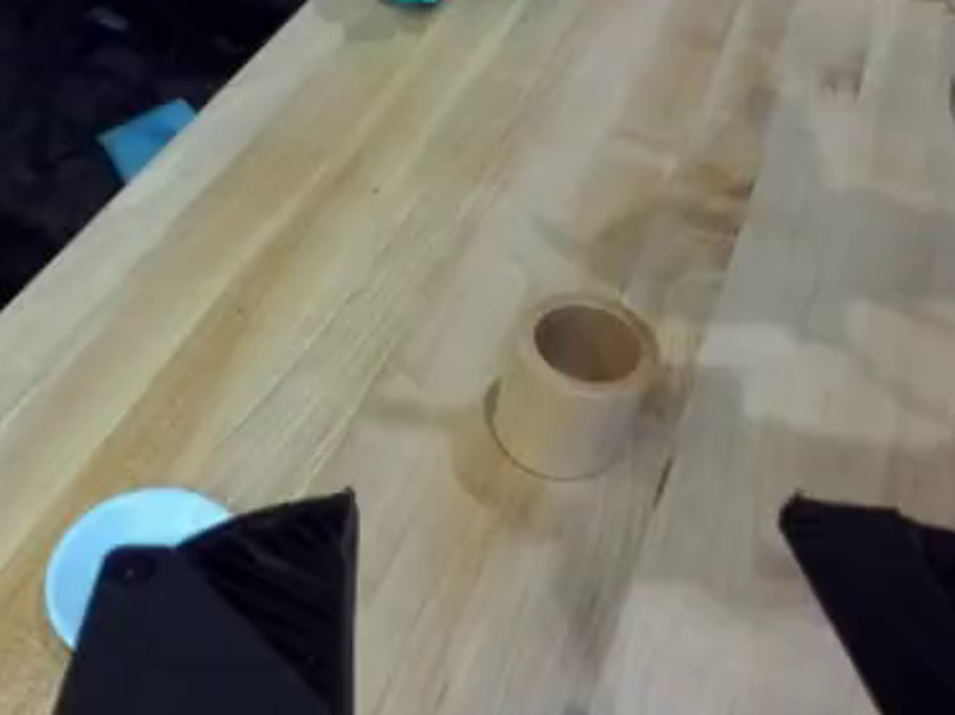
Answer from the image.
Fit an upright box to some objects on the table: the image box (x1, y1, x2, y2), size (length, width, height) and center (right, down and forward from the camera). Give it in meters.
1. brown cardboard cylinder: [493, 296, 659, 480], [0.060, 0.058, 0.057], [0.038, 0.016, 0.410] m

